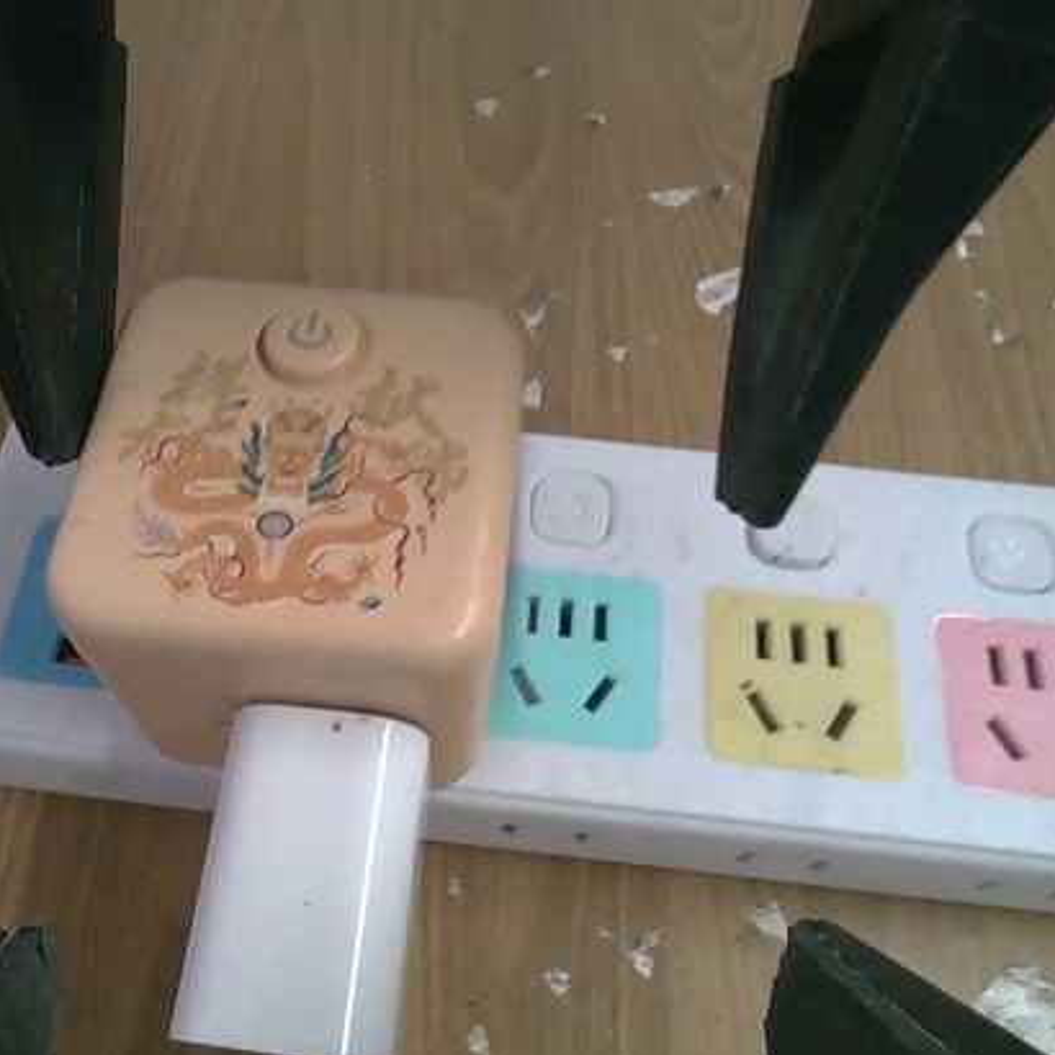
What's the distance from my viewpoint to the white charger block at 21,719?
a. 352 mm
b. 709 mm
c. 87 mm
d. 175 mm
d

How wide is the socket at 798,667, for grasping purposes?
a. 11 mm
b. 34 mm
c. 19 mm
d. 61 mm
b

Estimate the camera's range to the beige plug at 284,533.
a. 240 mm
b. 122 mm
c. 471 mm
b

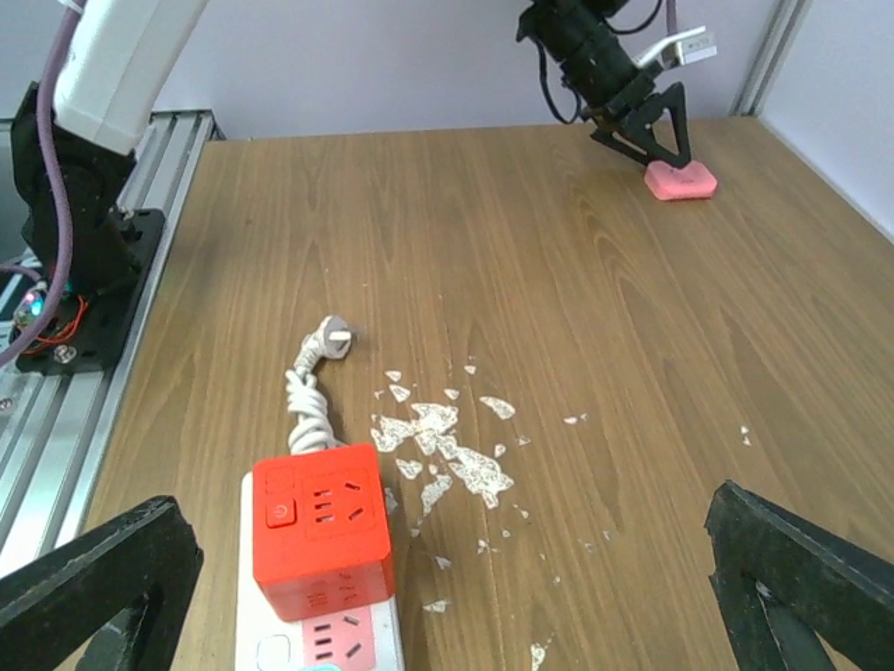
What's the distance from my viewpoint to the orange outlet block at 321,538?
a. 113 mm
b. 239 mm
b

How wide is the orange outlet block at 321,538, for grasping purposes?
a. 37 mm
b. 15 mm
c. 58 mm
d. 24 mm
c

